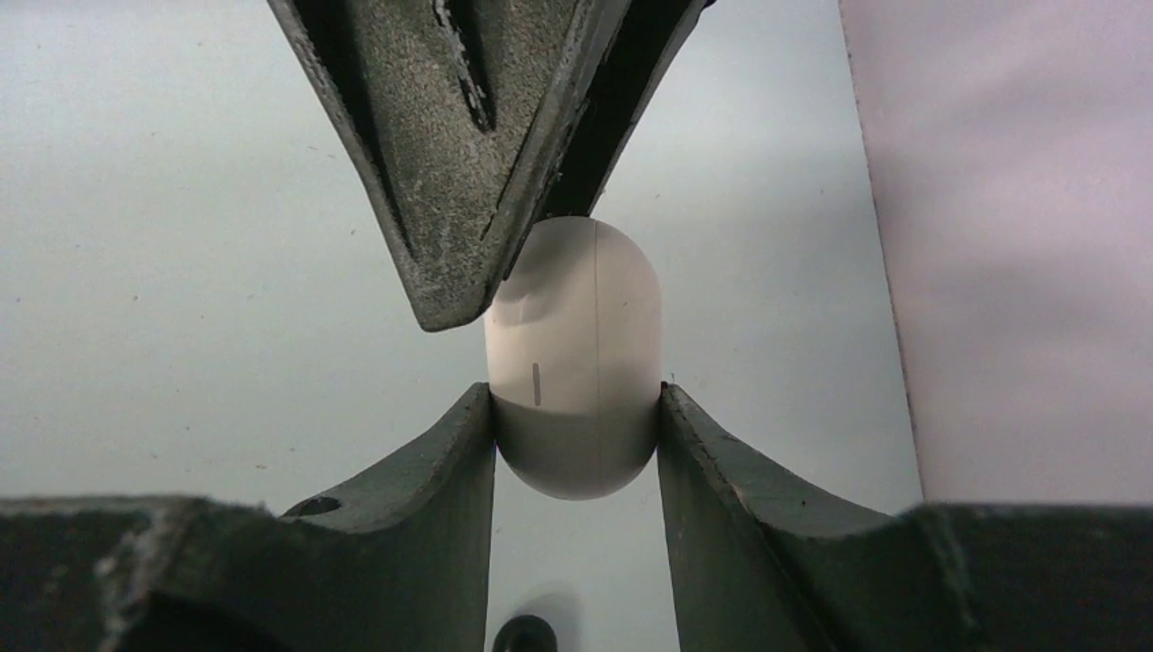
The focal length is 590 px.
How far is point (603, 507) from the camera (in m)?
0.388
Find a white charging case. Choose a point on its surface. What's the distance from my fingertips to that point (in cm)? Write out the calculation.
Where the fingertips would meet: pixel (579, 395), depth: about 14.9 cm
White charging case: pixel (575, 360), depth: about 12.4 cm
Forward = object depth - fingertip depth = 12.4 - 14.9 = -2.5 cm
Right of the fingertips: about -0.1 cm
Down from the fingertips: about -1.0 cm
Distance = sqrt(forward^2 + right^2 + down^2) = sqrt((-2.5)^2 + (-0.1)^2 + (-1.0)^2) = 2.7 cm
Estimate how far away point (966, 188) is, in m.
0.443
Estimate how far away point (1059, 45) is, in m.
0.379
